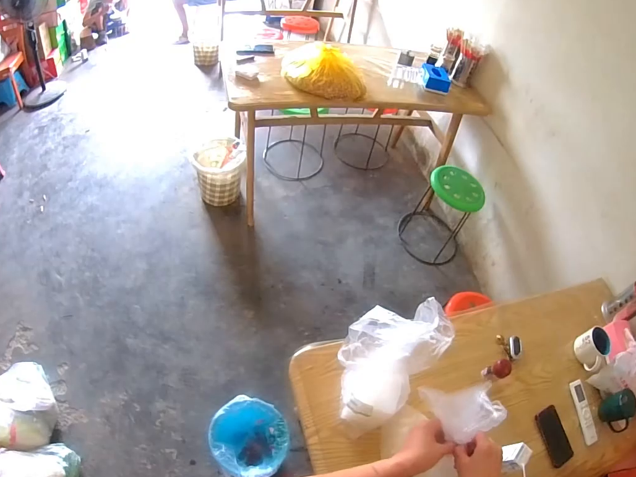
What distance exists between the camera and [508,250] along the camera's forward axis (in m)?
1.632

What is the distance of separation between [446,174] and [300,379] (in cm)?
127.7

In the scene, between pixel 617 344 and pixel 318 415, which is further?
pixel 617 344

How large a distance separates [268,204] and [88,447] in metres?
1.446

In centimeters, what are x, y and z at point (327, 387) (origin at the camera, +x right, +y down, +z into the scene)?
(2.0, 31.0, 75.4)

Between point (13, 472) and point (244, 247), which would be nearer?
point (13, 472)

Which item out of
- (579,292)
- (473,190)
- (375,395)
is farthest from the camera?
(473,190)

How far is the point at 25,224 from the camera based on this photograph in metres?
1.579

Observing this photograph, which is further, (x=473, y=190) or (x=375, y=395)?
(x=473, y=190)

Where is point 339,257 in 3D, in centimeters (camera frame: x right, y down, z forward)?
(10.5, 9.1, 183.3)

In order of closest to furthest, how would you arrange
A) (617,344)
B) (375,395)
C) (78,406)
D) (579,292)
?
(375,395)
(617,344)
(579,292)
(78,406)

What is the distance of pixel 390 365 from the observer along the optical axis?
2.073 ft

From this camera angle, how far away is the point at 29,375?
1134mm

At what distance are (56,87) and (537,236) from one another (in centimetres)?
311.0

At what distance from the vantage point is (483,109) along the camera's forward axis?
5.358 ft

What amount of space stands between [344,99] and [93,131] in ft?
5.455

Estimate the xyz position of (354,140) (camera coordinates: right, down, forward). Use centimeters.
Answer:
(21.7, -59.8, 227.0)

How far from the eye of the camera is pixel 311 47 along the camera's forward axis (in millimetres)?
1388

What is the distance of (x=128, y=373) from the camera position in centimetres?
132.4

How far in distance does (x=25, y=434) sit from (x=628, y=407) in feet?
6.335

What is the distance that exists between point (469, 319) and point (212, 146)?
141.1 cm

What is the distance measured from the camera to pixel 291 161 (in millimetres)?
2116

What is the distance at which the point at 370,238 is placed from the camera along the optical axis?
6.302ft
